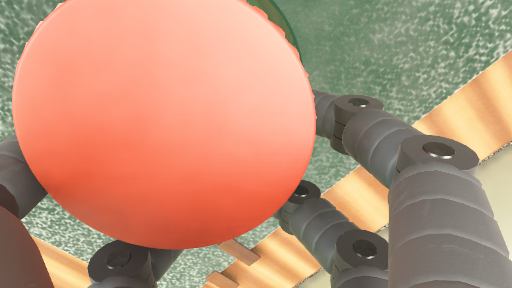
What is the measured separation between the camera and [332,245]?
4.12 inches

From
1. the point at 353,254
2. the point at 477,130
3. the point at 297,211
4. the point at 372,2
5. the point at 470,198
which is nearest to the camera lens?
the point at 470,198

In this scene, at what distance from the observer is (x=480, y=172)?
1210 mm

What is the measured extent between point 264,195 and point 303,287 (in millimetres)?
1574

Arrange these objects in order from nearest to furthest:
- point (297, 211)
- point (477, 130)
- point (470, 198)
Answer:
point (470, 198), point (297, 211), point (477, 130)

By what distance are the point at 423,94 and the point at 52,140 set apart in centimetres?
29.5

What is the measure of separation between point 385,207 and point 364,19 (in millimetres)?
209

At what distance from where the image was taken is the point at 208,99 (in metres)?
0.07

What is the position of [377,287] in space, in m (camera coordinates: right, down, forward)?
(0.033, 0.039, 0.088)

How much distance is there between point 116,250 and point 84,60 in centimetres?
6.1

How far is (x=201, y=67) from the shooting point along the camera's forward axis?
6.8 centimetres

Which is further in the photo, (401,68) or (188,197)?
(401,68)

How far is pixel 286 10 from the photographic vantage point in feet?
0.82

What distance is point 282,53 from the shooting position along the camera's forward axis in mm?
69

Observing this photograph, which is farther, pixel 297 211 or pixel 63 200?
pixel 297 211

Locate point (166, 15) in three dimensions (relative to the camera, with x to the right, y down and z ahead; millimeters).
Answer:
(-17, -25, 63)

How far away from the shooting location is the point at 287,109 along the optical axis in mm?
74

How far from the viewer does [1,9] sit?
0.24m

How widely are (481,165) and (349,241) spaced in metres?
1.39

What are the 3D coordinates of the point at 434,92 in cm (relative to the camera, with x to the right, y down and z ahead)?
(15.9, -4.6, 28.9)

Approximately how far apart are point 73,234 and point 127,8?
1.179ft

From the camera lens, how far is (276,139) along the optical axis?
0.254 ft

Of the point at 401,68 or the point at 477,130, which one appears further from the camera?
the point at 477,130
